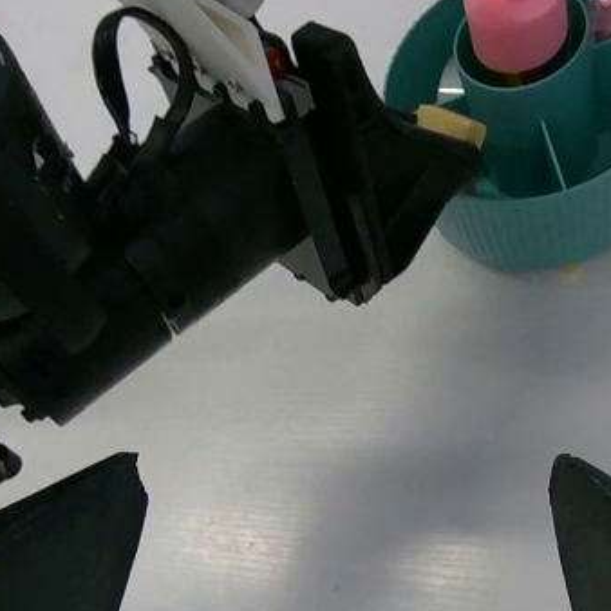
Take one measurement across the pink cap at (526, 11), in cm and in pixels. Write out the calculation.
True span ≈ 4.1 cm
Opposite edges: (468, 17), (566, 7)
Span in pixels = √((566 − 468)² + (17 − 7)²) = 99 px
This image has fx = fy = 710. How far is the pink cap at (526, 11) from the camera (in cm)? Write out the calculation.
Distance = focal length × true span ÷ span in pixels = 710 × 4.1 ÷ 99 = 29.4 cm
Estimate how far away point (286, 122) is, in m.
0.217
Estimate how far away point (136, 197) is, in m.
0.221
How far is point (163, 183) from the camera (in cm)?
22.4
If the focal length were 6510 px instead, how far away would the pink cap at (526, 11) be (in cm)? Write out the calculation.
Distance = focal length × true span ÷ span in pixels = 6510 × 4.1 ÷ 99 = 269.6 cm
